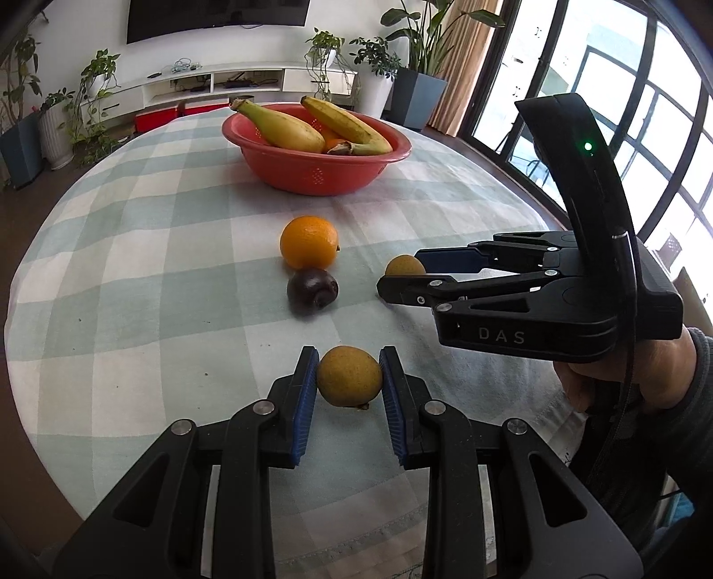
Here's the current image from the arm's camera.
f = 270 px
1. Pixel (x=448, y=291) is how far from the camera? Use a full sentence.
Pixel (x=448, y=291) is at a depth of 139 mm.
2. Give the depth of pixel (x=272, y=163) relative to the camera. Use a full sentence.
The distance between the lens and pixel (x=272, y=163) is 211 mm.
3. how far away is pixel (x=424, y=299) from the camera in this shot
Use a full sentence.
The estimated depth of pixel (x=424, y=299) from the camera is 157 mm.
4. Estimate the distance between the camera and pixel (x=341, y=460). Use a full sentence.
Relative to the camera, pixel (x=341, y=460) sits at a depth of 118 mm.
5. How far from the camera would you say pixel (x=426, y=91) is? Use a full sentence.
Pixel (x=426, y=91) is at a depth of 1776 mm.
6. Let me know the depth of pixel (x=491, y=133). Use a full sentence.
Looking through the camera, pixel (x=491, y=133) is about 2162 mm away.
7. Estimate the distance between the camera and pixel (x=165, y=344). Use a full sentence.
The photo places pixel (x=165, y=344) at a depth of 135 mm.
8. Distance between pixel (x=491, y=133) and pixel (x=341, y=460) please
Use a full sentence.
The direct distance between pixel (x=491, y=133) and pixel (x=341, y=460) works out to 2957 mm.
